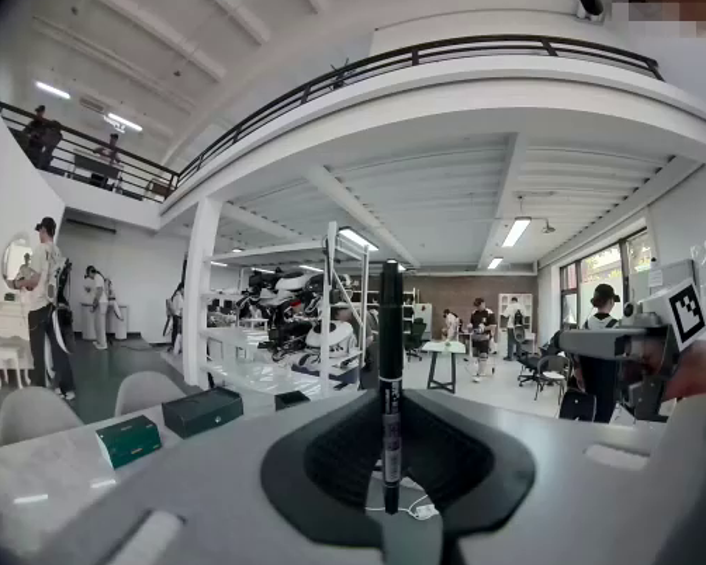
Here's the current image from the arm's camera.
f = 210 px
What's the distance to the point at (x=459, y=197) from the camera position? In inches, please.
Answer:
about 100.7 inches
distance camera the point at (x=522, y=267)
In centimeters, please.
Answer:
about 446.9 centimeters
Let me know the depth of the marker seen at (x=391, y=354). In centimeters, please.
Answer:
about 9.9 centimeters
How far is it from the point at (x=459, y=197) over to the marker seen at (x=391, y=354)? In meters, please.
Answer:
about 3.085 meters
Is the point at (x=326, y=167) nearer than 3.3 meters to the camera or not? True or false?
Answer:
true
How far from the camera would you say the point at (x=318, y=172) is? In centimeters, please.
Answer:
about 223.9 centimeters
